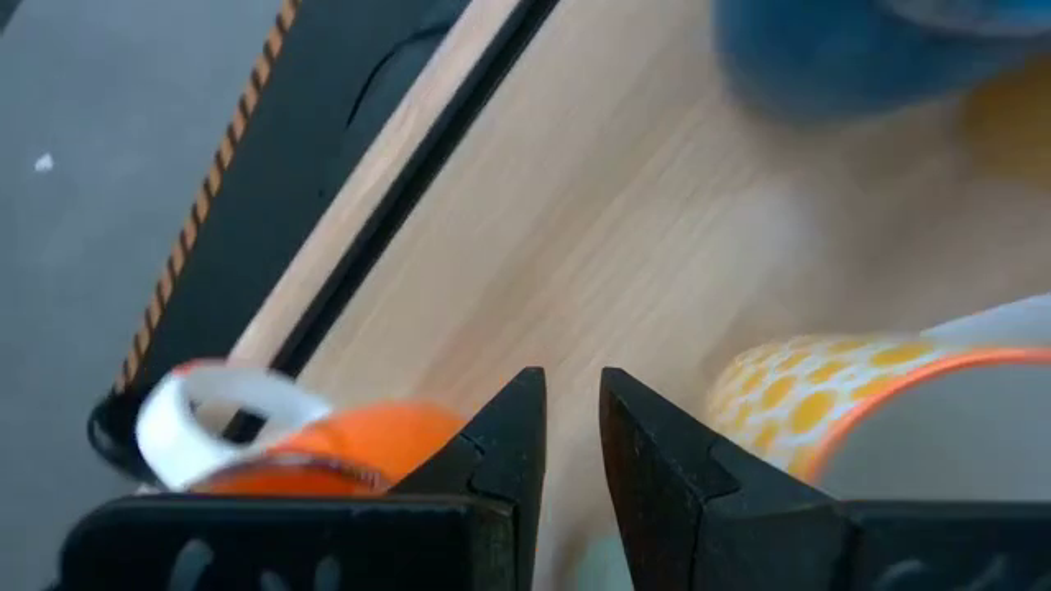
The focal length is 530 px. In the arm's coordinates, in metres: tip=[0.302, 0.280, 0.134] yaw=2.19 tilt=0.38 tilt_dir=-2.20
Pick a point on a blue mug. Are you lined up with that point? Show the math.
Blue mug: at (895, 63)
Going straight down, the gripper lands at: (587, 353)
Error right in the image ≈ 0.073 m
Error up in the image ≈ 0.075 m
Image right, in the arm's axes = (cos(yaw), sin(yaw)) = (cos(2.19), sin(2.19)) = (-0.580, 0.814)
Image up, in the arm's axes = (-sin(yaw), cos(yaw)) = (-0.814, -0.580)
Move = error right · image right + error up · image up = 0.073 · (-0.580, 0.814) + 0.075 · (-0.814, -0.580) = (-0.103, 0.016) m
Goal = tip + move = (0.302, 0.280) + (-0.103, 0.016) = (0.199, 0.296) m
Length of the move = √((-0.103)² + 0.016²) = 0.104 m
Lined up (within 0.02 m)? 0.104 ≥ 0.02, so no
